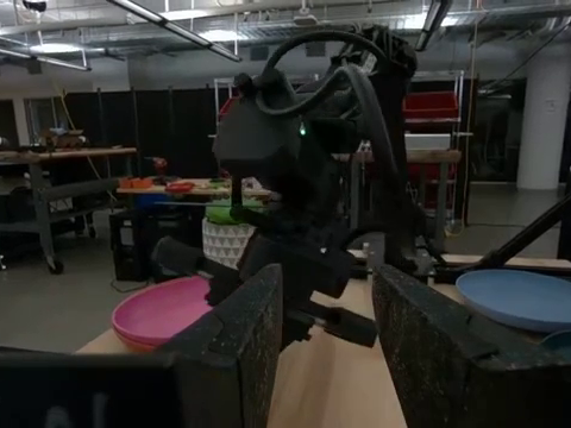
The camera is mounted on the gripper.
In this picture, how far from the camera is the spot at (x=564, y=82)?
A) 9.12 m
B) 4.81 m
=> B)
camera to the spot at (x=89, y=279) distance pls
A) 6.35 m
B) 3.26 m
=> B)
Depth-wise, which is further back, the spot at (x=96, y=120) or the spot at (x=287, y=106)?
A) the spot at (x=96, y=120)
B) the spot at (x=287, y=106)
=> A)
What's the depth to the spot at (x=500, y=149)?
A) 10.62 m
B) 5.08 m
=> B)
Give me the difference in range between the spot at (x=161, y=105) and the spot at (x=560, y=212), the first being farther.
A) 1.99 m
B) 1.05 m
C) 3.77 m
=> C)
What is the distance between the spot at (x=287, y=106) and the spot at (x=161, y=105), measured point to point?
A) 9.65 m
B) 4.54 m
C) 20.52 m
=> B)
